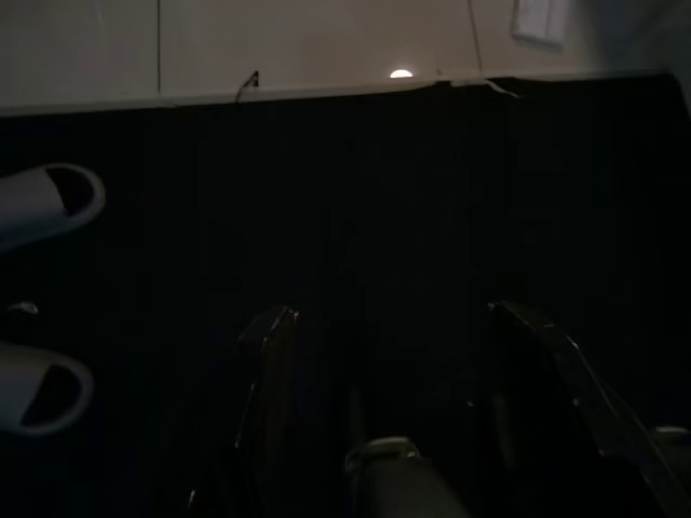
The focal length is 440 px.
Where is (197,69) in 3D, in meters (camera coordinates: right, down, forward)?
(-0.231, -0.285, 0.663)

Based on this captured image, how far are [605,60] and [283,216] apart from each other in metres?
0.695

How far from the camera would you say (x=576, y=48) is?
0.830 m

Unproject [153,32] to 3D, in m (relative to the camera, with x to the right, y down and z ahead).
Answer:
(-0.298, -0.343, 0.665)

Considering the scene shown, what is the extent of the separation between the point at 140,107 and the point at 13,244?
0.821 ft

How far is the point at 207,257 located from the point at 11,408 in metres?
0.280

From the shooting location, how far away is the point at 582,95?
0.813m

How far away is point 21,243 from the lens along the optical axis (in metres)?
0.562

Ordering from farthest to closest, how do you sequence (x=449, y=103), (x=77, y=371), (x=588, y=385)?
(x=449, y=103)
(x=77, y=371)
(x=588, y=385)

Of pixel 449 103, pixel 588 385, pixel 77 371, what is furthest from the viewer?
pixel 449 103

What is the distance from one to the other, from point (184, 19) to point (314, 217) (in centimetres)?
37.3

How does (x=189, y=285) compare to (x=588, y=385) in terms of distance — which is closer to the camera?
(x=588, y=385)

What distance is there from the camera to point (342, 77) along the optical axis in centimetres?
71.1

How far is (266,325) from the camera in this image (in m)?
0.096

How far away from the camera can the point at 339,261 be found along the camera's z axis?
639mm

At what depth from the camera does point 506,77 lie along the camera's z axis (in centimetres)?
77.7

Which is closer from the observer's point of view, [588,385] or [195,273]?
[588,385]

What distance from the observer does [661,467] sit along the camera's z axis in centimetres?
6.1

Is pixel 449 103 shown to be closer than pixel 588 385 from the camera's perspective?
No

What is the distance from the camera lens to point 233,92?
669 mm

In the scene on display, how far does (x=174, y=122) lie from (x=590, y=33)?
30.82 inches

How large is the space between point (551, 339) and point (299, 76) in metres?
0.694

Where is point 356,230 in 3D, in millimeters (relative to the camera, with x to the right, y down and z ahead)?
(10, -41, 658)
